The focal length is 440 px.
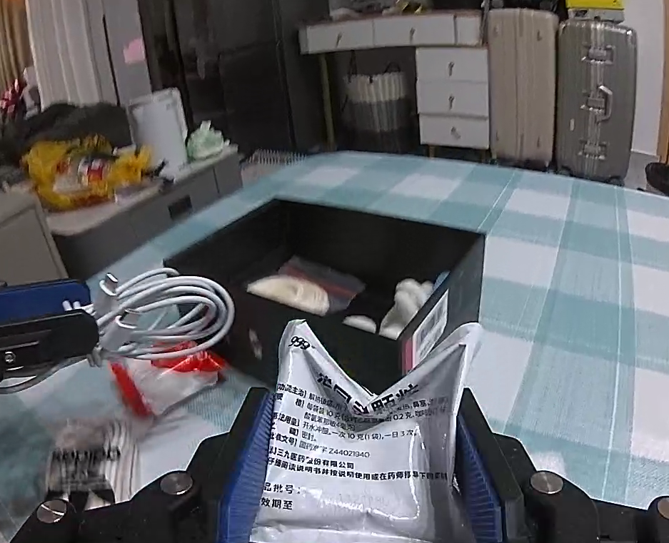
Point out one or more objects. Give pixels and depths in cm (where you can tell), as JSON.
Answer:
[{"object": "red-and-clear bag", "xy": [168, 377]}, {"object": "silvery printed sachet", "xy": [368, 442], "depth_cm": 11.4}]

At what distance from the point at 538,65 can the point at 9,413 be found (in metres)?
1.96

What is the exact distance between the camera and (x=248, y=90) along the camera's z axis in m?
2.38

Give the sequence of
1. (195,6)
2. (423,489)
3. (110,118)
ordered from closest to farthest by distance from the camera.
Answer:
(423,489)
(110,118)
(195,6)

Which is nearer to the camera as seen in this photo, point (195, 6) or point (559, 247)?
point (559, 247)

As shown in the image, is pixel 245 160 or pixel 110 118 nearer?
pixel 110 118

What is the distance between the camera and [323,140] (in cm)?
252.3

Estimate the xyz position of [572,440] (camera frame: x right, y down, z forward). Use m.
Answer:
(0.130, 0.092, 0.202)

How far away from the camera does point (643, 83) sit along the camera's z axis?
165.5cm

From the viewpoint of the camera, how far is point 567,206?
0.46 meters

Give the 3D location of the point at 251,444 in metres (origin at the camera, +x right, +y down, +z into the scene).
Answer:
(-0.019, 0.039, 0.094)

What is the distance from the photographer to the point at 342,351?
0.21 meters

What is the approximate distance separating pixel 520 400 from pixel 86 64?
388.7 centimetres

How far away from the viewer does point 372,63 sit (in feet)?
7.62

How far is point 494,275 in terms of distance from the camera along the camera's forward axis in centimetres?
35.4

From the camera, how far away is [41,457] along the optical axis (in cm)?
22.5

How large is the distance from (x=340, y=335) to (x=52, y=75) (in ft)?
12.56

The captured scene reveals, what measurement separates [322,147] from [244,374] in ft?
7.61
